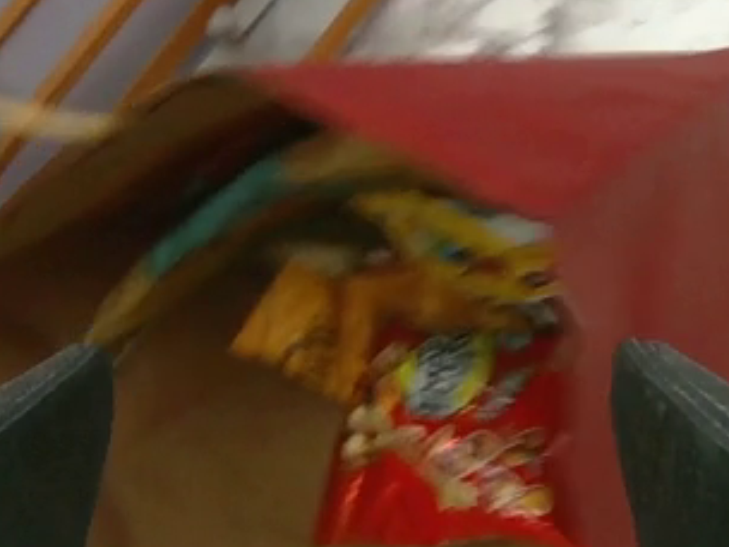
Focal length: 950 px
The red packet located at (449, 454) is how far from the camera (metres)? 0.361 m.
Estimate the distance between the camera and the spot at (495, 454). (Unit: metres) 0.352 m.
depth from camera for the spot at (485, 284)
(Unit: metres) 0.368 m.
